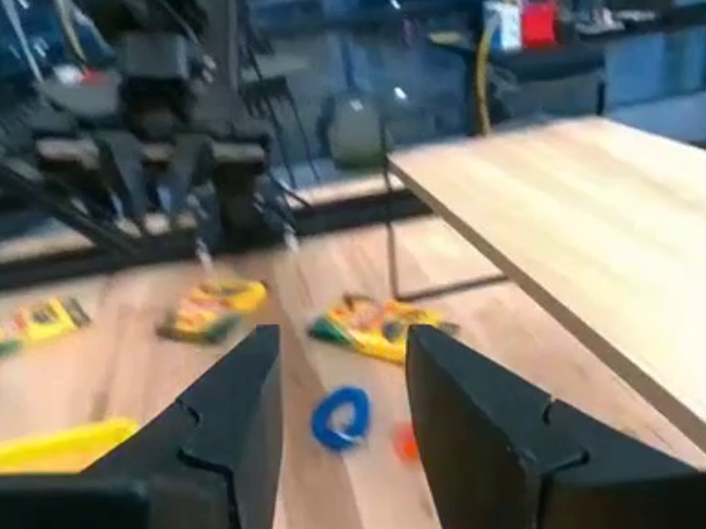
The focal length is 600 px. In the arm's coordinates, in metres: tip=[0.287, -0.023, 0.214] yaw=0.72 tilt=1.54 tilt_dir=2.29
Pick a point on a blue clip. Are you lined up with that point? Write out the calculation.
Blue clip: pixel (341, 437)
Going straight down, the gripper lands: below the picture
Gap right in the picture ≈ -0.018 m
Gap up in the picture ≈ 0.234 m
Picture right, in the arm's axes = (cos(yaw), sin(yaw)) = (cos(0.72), sin(0.72)) = (0.752, 0.659)
Picture up, in the arm's axes = (-sin(yaw), cos(yaw)) = (-0.659, 0.752)
Move = gap right × picture right + gap up × picture up = -0.018 × (0.752, 0.659) + 0.234 × (-0.659, 0.752) = (-0.168, 0.164) m
Target = tip + move = (0.287, -0.023) + (-0.168, 0.164) = (0.119, 0.141) m
Length of the move = √((-0.168)² + 0.164²) = 0.235 m
Lined up (within 0.02 m)? 0.235 ≥ 0.02, so no
